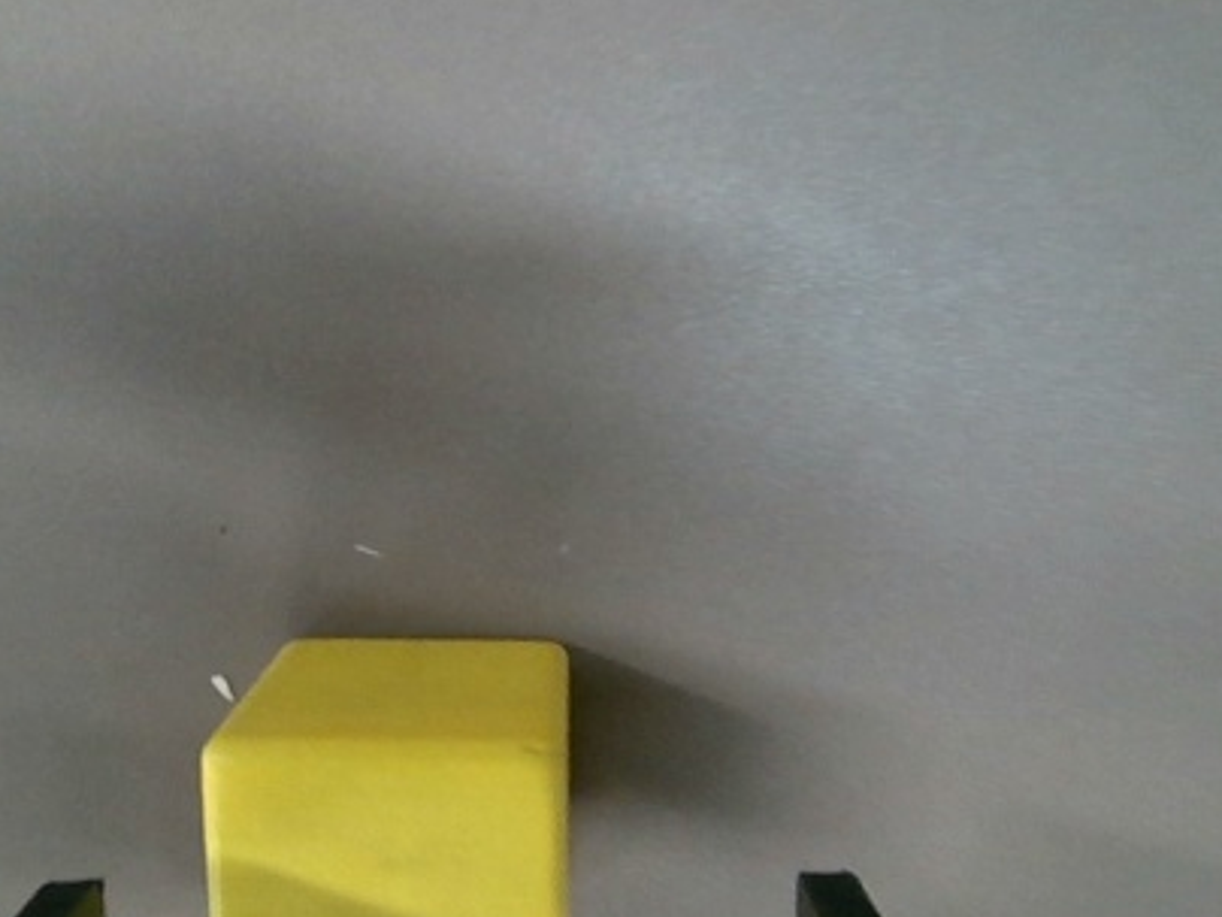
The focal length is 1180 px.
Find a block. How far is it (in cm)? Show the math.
Location: (385, 782)
Edge pixels: (207, 854), (567, 854)
Span in pixels = 567 - 207 = 360 px
Actual span ≈ 4.8 cm
Depth = focal length * actual span / span in pixels = 1180 * 4.8 / 360 = 15.7 cm
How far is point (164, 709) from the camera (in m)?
0.204
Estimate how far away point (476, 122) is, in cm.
18.5
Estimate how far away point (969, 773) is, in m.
0.199
